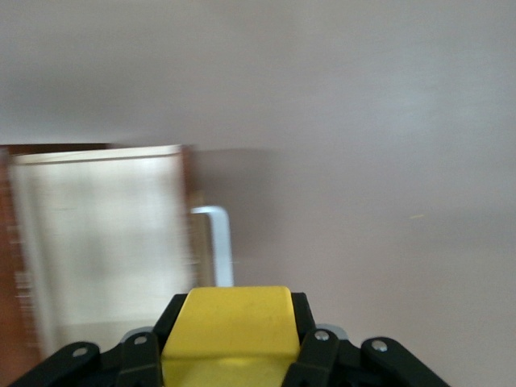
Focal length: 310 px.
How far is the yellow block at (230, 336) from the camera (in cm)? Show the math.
Physical size ≈ 4.7 cm
Opposite edges: (169, 336), (297, 336)
Size in pixels = 297 − 169 = 128 px
Depth = focal length × physical size ÷ size in pixels = 310 × 4.7 ÷ 128 = 11.4 cm
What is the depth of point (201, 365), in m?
0.108
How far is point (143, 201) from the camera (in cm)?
39.2
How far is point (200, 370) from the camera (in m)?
0.108
